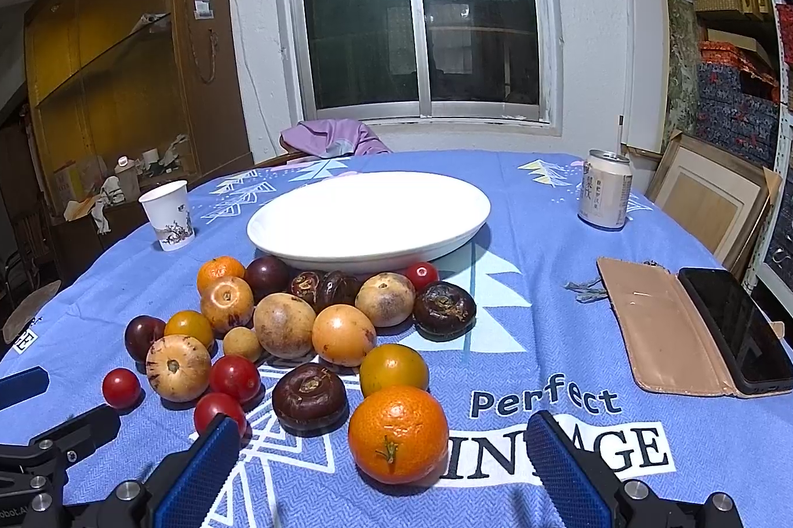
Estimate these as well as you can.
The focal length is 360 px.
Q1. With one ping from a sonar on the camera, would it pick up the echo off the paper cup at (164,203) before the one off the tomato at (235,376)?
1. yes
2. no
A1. 2. no

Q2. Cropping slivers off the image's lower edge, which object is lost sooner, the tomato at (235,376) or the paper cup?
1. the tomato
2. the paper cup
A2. 1. the tomato

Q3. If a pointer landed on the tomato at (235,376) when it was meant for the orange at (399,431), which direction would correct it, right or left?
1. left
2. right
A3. 2. right

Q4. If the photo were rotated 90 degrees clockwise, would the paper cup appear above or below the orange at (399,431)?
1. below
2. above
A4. 2. above

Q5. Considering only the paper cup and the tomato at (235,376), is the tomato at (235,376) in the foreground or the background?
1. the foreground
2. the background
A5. 1. the foreground

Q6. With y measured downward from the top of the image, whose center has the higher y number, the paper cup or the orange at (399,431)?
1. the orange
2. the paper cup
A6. 1. the orange

